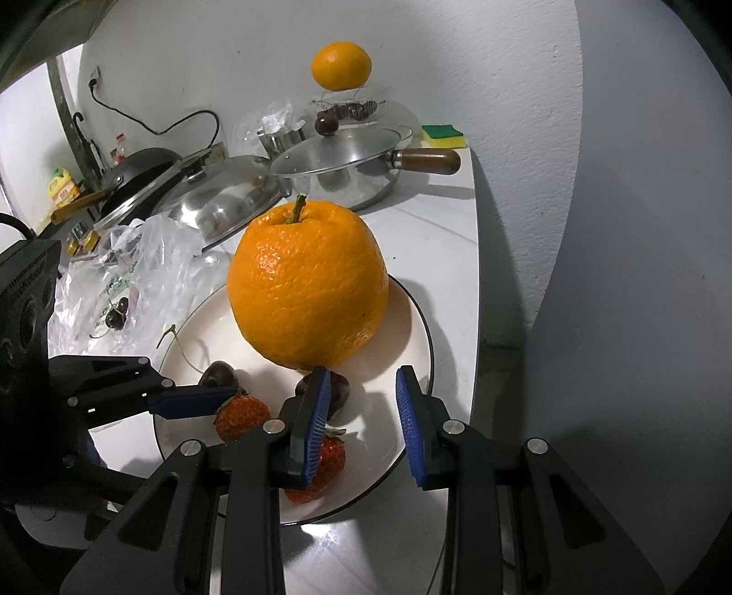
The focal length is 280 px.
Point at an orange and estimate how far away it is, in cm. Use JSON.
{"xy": [309, 283], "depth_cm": 11.8}
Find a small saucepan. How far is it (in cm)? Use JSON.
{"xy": [352, 168], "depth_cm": 26.2}
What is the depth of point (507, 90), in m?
0.36
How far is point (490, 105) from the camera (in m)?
0.40
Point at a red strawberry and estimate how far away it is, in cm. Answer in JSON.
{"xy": [242, 412], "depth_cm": 12.8}
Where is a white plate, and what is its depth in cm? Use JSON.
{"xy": [209, 335], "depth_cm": 20.0}
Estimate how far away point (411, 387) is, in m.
0.10
